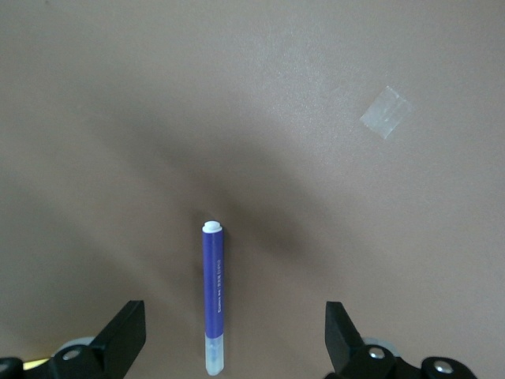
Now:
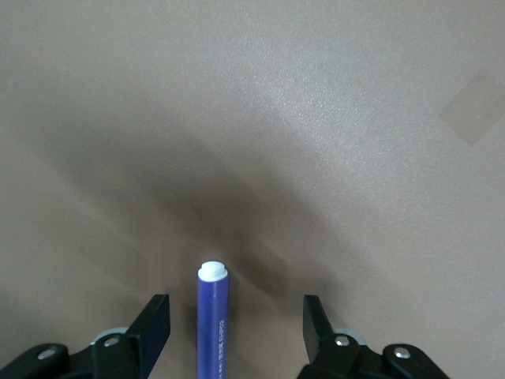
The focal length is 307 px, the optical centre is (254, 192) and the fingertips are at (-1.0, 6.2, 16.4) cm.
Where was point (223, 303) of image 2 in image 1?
[220, 248]
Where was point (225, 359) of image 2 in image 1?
[223, 288]
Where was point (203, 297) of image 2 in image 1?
[206, 244]
